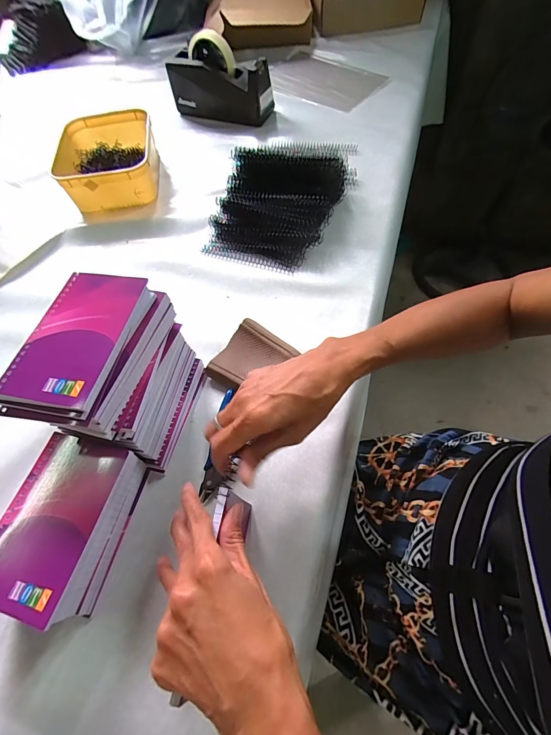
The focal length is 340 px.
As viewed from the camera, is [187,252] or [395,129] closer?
[187,252]

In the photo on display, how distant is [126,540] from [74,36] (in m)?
1.219

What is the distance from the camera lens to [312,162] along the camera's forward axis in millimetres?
494

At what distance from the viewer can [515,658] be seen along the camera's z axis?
0.269 metres

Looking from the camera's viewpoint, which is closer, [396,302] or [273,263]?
[273,263]

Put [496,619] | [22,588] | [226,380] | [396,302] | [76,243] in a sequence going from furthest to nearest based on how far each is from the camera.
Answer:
1. [396,302]
2. [76,243]
3. [226,380]
4. [496,619]
5. [22,588]

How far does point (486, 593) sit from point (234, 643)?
9.01 inches

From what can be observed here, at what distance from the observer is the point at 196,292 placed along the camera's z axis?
0.490 m

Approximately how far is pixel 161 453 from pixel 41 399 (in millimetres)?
134

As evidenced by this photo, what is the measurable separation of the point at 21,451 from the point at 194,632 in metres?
0.307

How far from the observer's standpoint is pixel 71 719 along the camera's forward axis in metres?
0.263

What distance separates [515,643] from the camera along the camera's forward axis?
0.890ft

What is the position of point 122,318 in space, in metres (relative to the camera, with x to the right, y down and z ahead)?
(-0.129, -0.042, 0.288)

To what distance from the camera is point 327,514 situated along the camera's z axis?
1.087 ft

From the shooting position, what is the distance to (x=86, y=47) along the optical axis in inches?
35.85

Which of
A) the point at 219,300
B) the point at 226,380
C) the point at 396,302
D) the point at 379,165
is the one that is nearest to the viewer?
the point at 226,380

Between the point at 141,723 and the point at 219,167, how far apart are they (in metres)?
0.748

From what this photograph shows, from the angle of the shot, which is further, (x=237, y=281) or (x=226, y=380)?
(x=237, y=281)

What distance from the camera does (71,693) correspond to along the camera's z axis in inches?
10.68

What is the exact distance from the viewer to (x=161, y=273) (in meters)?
0.510

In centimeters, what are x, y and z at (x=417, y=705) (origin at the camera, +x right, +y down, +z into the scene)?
(13.8, 32.8, 33.1)

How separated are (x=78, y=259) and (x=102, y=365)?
35.7 centimetres

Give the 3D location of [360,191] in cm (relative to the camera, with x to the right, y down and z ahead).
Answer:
(14.5, -29.8, 57.7)
